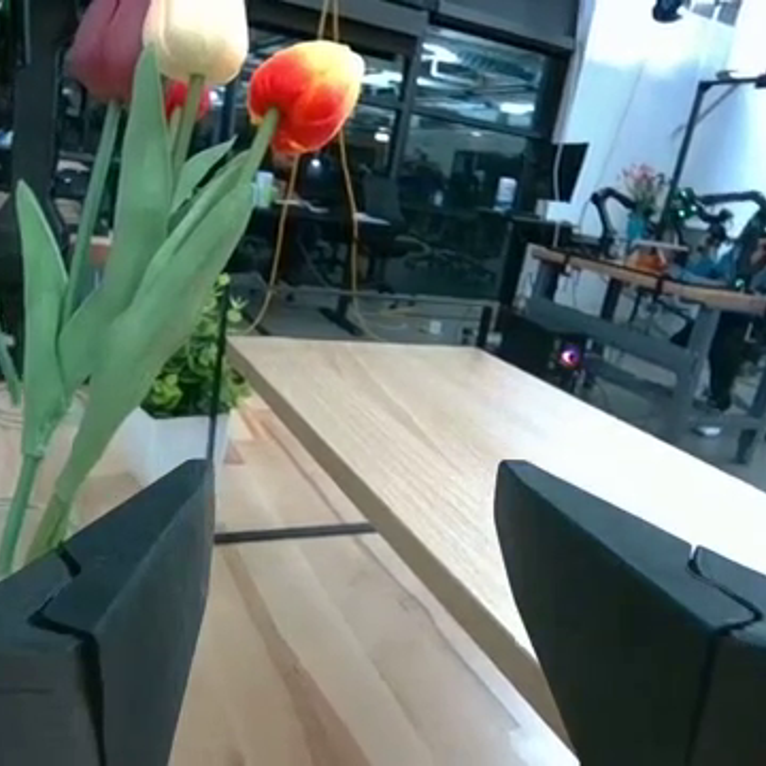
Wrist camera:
The vase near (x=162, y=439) and the yellow-orange tulip near (x=307, y=77): which one is farther from the gripper's fingertips? Format: JSON Answer: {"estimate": "vase"}
Which lateral direction should the cream-yellow tulip near (x=190, y=56) be displaced in so that it is horizontally centred in the frame, the camera remaining stationary? Format: JSON Answer: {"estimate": "right"}
To get the cream-yellow tulip near (x=190, y=56) over to the vase, would it have to move closer to the camera or farther from the camera? Format: JSON Answer: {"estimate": "farther"}
In the image, does the cream-yellow tulip near (x=190, y=56) appear up or down from the vase? Format: JSON Answer: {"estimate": "up"}
